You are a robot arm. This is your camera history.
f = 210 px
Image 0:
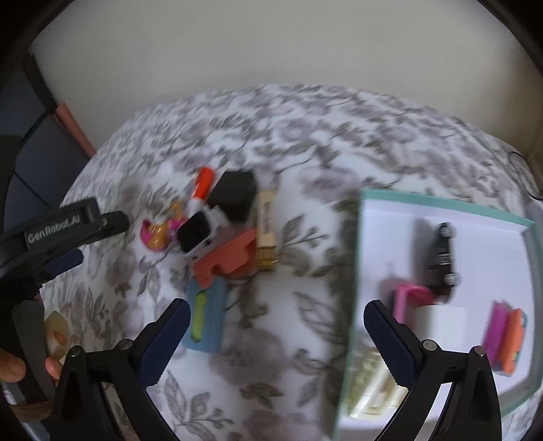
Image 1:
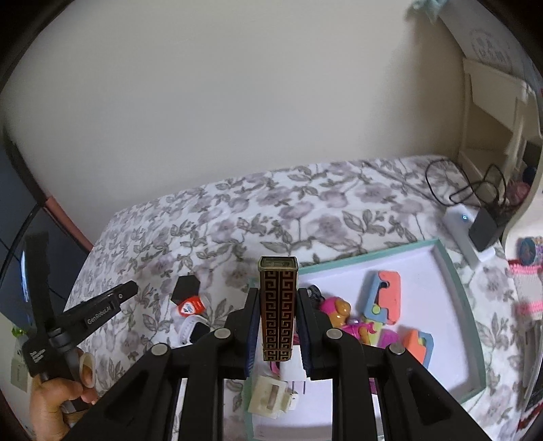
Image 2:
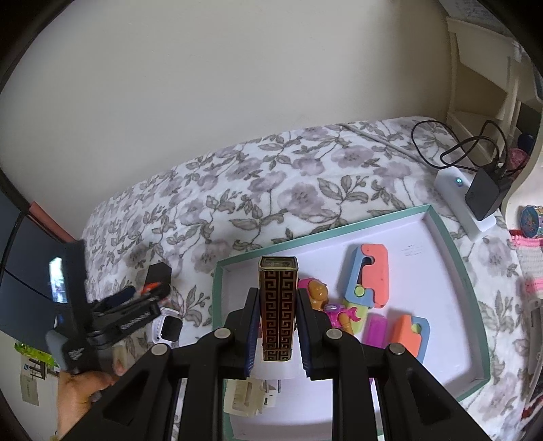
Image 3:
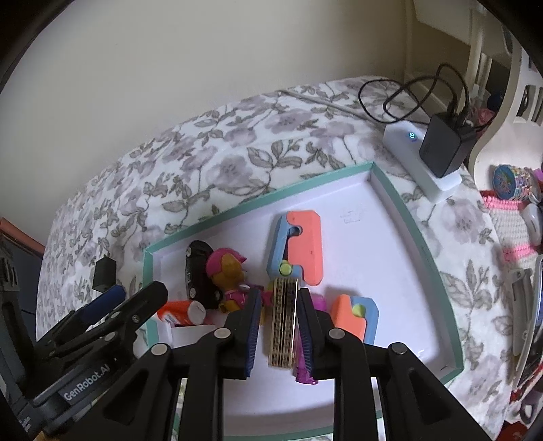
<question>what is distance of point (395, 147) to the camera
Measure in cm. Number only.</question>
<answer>21.4</answer>
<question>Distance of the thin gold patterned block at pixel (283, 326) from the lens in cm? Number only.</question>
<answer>15.8</answer>
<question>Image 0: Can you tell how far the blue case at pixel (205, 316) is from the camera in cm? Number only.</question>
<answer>16.5</answer>
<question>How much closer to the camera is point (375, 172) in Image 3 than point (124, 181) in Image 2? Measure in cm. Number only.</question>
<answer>39.3</answer>
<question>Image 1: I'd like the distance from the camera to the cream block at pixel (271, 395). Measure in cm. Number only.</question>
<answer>19.1</answer>
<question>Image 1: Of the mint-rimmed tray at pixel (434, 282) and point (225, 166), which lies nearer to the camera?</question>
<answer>mint-rimmed tray at pixel (434, 282)</answer>
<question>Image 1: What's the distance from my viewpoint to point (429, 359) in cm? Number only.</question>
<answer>16.1</answer>
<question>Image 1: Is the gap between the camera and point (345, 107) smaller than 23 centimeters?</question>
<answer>Nope</answer>
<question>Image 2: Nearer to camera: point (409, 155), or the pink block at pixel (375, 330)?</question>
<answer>pink block at pixel (375, 330)</answer>
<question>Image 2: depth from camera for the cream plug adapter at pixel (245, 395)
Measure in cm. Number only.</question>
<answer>17.2</answer>
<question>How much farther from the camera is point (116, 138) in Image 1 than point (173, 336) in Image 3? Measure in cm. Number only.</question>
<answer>35.2</answer>
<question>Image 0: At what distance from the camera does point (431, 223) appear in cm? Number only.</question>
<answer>17.6</answer>
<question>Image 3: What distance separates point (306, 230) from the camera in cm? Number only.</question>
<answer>19.3</answer>
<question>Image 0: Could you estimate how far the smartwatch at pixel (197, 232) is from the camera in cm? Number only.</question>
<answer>16.9</answer>
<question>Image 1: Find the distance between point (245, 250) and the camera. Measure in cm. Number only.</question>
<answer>37.2</answer>
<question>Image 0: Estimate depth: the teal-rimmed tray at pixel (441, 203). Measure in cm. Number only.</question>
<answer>16.1</answer>
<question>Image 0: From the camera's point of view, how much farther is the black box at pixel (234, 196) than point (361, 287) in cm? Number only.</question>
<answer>3.9</answer>
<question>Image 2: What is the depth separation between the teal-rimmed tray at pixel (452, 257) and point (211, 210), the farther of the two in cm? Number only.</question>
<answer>17.6</answer>
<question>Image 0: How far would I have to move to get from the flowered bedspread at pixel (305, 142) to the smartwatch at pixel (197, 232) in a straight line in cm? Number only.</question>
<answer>18.9</answer>
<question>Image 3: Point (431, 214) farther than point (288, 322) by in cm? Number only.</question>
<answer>3.0</answer>
